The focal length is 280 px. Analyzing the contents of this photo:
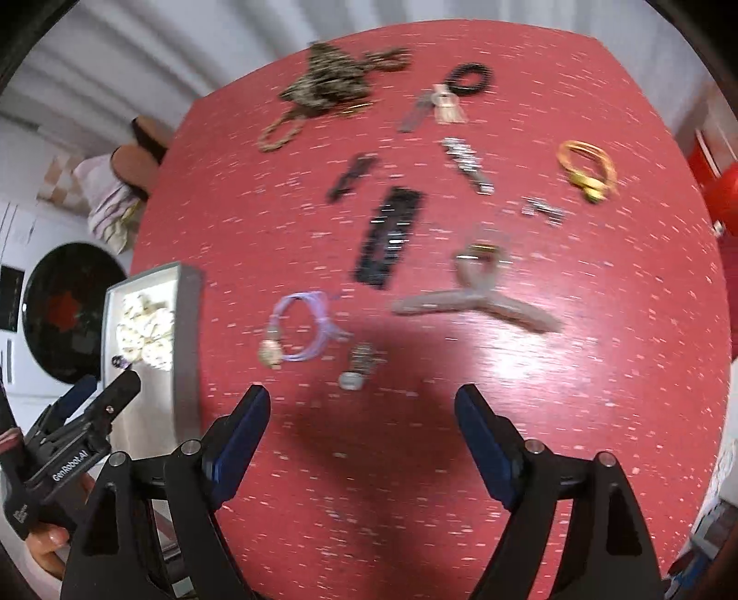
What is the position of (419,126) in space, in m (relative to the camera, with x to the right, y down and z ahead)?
(0.053, -0.172, 0.213)

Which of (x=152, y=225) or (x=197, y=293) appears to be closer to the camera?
(x=197, y=293)

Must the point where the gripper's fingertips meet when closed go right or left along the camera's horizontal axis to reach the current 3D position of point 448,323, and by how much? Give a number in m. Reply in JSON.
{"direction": "right", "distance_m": 0.058}

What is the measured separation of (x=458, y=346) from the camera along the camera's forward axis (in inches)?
7.10

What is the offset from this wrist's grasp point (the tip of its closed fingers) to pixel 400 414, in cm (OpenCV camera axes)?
(2.6, 3.2, 5.7)

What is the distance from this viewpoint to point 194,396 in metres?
0.242

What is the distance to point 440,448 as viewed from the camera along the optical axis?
17.3cm

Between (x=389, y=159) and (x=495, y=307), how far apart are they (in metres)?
0.152

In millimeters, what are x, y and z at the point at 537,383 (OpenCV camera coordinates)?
(117, 45, 159)

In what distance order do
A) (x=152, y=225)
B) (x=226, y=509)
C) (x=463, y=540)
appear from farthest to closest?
(x=152, y=225) → (x=226, y=509) → (x=463, y=540)

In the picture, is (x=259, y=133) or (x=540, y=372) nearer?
(x=540, y=372)

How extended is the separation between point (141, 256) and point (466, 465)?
47.4 centimetres

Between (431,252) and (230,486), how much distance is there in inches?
7.22

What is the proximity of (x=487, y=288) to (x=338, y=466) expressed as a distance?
6.53 inches

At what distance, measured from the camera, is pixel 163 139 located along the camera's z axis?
54.3cm

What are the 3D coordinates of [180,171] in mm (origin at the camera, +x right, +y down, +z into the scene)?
(-280, -224, 331)

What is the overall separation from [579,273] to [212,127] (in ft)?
1.637

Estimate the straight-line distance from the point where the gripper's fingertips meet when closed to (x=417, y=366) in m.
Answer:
0.069

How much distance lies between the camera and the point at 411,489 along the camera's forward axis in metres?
0.174

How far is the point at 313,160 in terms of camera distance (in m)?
0.243

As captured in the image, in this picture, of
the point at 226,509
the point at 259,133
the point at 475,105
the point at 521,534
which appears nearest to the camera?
the point at 521,534

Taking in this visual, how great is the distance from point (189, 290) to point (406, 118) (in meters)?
0.268

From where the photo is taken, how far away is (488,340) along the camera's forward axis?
0.572 feet

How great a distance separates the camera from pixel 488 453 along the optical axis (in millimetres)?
75

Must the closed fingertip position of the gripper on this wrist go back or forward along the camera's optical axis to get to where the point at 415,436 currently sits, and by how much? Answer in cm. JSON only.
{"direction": "forward", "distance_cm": 5.1}

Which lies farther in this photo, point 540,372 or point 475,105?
point 475,105

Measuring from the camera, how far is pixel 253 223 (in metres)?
0.254
